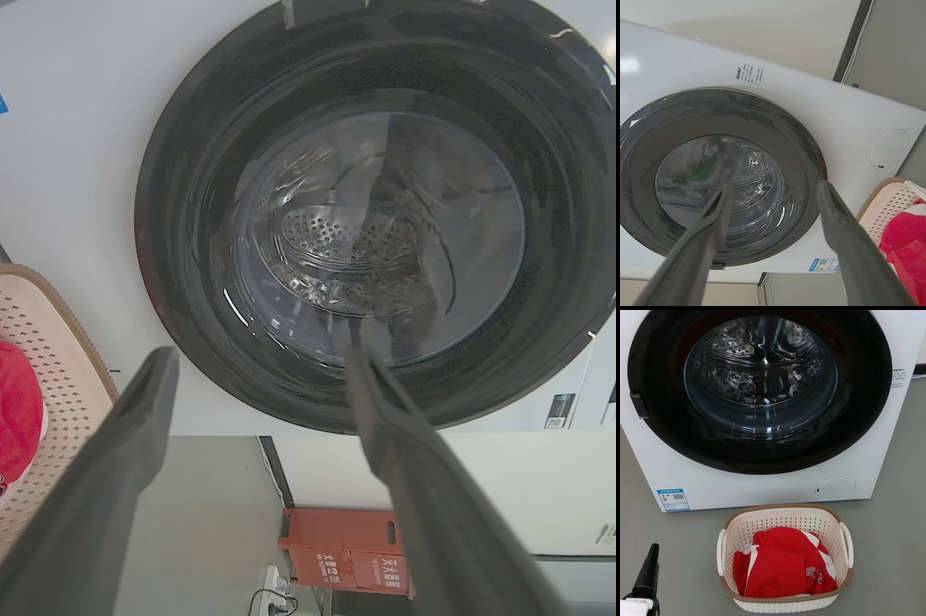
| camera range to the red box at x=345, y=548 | 1.5 m |
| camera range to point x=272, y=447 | 1.5 m |
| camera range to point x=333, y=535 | 1.6 m |
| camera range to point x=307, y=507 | 1.7 m |
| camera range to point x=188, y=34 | 0.3 m |
